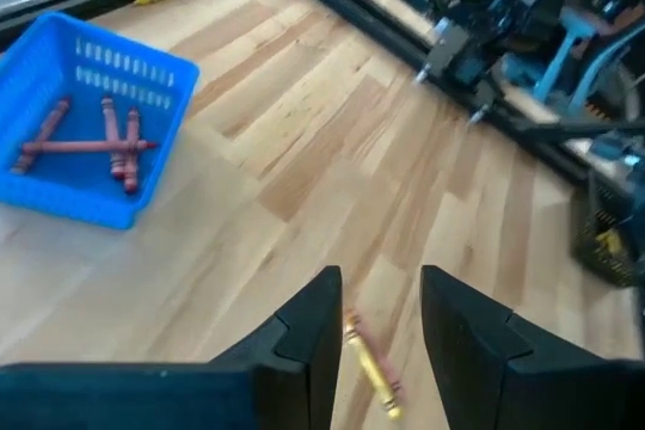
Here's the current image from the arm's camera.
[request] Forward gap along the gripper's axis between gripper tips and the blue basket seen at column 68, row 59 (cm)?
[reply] ~24.0 cm.
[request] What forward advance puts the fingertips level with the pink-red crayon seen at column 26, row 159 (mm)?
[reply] ~177 mm.
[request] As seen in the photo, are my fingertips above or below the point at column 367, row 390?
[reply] Above.
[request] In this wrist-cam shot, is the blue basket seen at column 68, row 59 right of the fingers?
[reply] No.
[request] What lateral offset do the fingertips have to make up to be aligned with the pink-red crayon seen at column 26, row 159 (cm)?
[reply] Left by 24.3 cm.
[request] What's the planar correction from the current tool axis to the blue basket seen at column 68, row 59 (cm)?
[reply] Left by 24.0 cm, then up by 7.1 cm.
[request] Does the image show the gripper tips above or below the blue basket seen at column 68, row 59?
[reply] Below.
